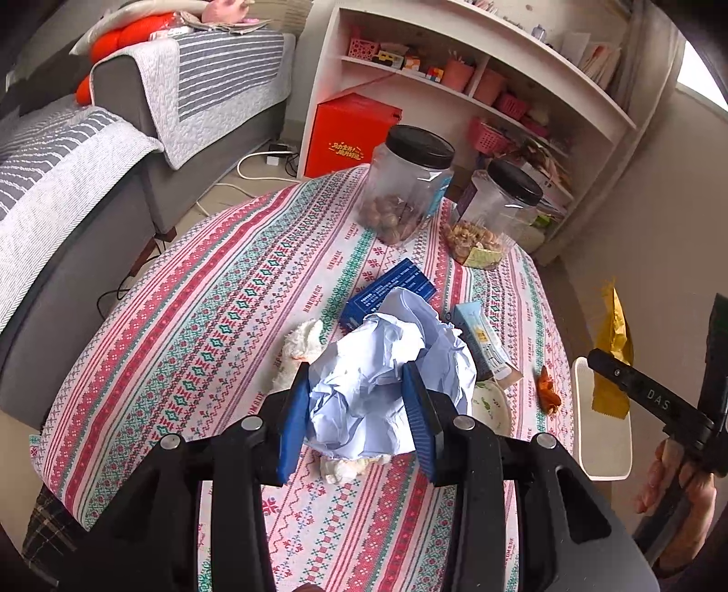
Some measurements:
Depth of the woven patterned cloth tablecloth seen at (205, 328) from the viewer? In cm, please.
~26.7 centimetres

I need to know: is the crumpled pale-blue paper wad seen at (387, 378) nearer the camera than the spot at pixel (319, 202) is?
yes

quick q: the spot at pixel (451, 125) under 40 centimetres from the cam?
no

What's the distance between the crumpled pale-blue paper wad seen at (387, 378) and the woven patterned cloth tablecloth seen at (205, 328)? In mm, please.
~231 millimetres

